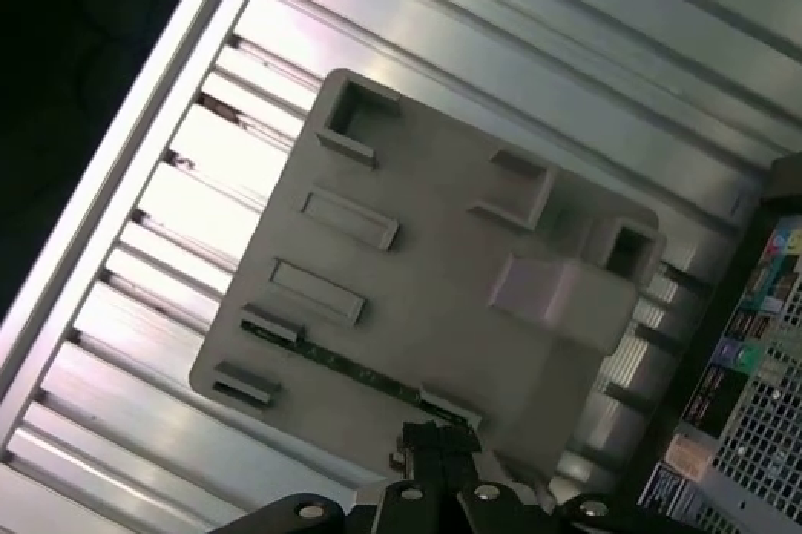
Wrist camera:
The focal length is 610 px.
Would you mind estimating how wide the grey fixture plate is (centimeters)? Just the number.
21.7

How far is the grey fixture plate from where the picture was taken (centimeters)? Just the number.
35.3

